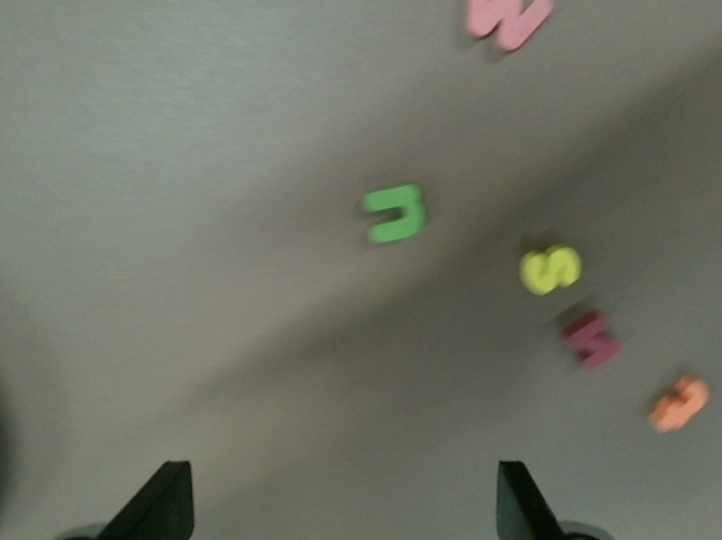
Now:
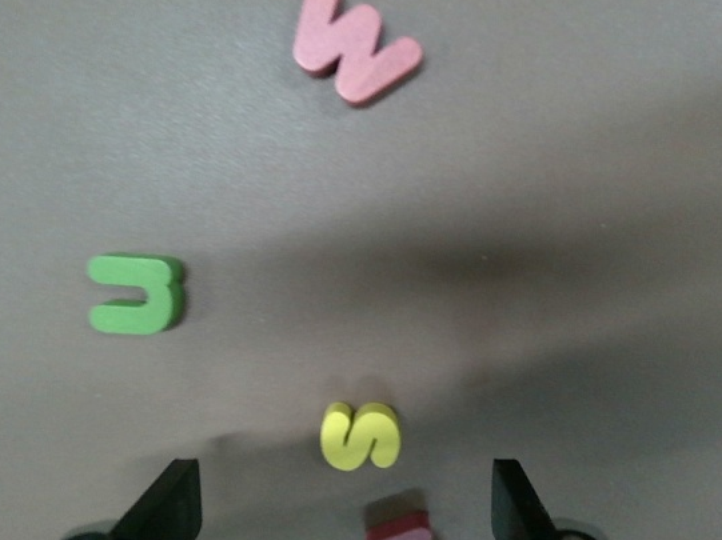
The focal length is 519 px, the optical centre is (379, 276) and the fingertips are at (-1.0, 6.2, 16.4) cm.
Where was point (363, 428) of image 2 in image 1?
[554, 261]
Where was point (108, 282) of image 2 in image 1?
[378, 208]
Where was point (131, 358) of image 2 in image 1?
[397, 257]
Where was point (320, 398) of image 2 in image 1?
[518, 251]
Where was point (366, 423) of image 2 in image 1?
[556, 258]
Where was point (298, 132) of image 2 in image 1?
[474, 78]
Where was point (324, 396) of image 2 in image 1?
[520, 249]
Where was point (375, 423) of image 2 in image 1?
[563, 255]
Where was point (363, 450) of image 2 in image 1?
[555, 276]
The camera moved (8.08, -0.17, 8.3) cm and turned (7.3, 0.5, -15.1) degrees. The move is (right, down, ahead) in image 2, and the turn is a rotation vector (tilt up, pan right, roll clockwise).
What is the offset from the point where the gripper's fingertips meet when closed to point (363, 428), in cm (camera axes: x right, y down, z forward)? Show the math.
Match in image 1: (554, 261)
Lens distortion: small
With the camera's turn undone = (554, 261) rotated by (-7.3, -0.5, 15.1) degrees = (540, 372)
Parallax in x = 540 − 363 = 177 px
Pixels from centre = 540 − 379 = 161 px
Depth = (focal length × move right − pixels from centre × move ahead) / parallax = (519 × 8.08 − 161 × 8.3) / 177 = (4193.52 − 1336.3) / 177 = 2857.22 / 177 = 16.1 cm
Right of the camera = (x − centre x) × depth / focal length = (363 − 379) × 16.1 / 519 = -0.5 cm
Down from the camera = (y − centre y) × depth / focal length = (428 − 276) × 16.1 / 519 = 4.7 cm
From the fingertips = (right, down, depth) − fingertips = (-0.5, 4.7, 16.1) − (-1.0, 6.2, 16.4) = (0.5, -1.5, -0.3) cm
Between the fingers? maybe
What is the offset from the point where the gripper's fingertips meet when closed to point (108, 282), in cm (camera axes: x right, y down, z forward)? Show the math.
Match in image 1: (378, 208)
Lens distortion: small
With the camera's turn undone = (378, 208) rotated by (-7.3, -0.5, 15.1) degrees = (383, 275)
Parallax in x = 383 − 108 = 275 px
Pixels from centre = 383 − 379 = 4 px
Depth = (focal length × move right − pixels from centre × move ahead) / parallax = (519 × 8.08 − 4 × 8.3) / 275 = (4193.52 − 33.2) / 275 = 4160.32 / 275 = 15.1 cm
Right of the camera = (x − centre x) × depth / focal length = (108 − 379) × 15.1 / 519 = -7.9 cm
Down from the camera = (y − centre y) × depth / focal length = (282 − 276) × 15.1 / 519 = 0.2 cm
From the fingertips = (right, down, depth) − fingertips = (-7.9, 0.2, 15.1) − (-1.0, 6.2, 16.4) = (-6.9, -6.0, -1.3) cm
Between the fingers? no
